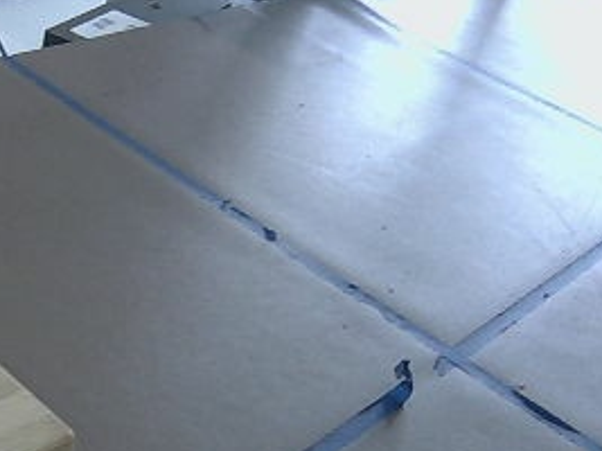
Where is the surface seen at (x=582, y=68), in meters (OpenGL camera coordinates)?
(0.242, 0.135, -0.976)

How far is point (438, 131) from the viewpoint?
0.798 m

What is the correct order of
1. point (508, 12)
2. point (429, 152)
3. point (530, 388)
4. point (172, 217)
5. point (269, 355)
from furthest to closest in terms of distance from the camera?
point (508, 12) > point (429, 152) > point (172, 217) > point (530, 388) > point (269, 355)

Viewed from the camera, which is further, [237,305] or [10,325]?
[237,305]

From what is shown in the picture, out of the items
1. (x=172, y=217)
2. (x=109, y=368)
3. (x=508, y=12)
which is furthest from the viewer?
(x=508, y=12)

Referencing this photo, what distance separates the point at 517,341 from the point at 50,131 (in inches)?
12.15

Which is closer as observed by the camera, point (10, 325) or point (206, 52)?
point (10, 325)

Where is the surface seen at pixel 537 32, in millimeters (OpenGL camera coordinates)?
(214, 176, -1026)

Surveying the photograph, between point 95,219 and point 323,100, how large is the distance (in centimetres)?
25.9

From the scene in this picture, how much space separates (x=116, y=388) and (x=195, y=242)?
139 mm

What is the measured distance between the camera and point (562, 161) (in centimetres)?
80.7

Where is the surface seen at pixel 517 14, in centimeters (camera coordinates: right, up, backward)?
(20.1, 19.8, -105.5)

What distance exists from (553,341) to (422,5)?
19.27 inches

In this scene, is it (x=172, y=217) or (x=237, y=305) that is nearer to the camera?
(x=237, y=305)

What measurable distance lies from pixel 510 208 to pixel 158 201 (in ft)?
0.803

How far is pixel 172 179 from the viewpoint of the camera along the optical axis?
64.6cm

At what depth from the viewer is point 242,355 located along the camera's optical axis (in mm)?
523

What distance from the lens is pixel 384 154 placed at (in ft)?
2.447

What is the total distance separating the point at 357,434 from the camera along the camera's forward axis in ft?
1.636

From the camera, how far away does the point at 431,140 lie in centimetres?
78.1

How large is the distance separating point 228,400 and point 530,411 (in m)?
0.161

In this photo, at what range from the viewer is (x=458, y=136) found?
2.624ft

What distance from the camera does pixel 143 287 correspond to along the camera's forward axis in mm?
549
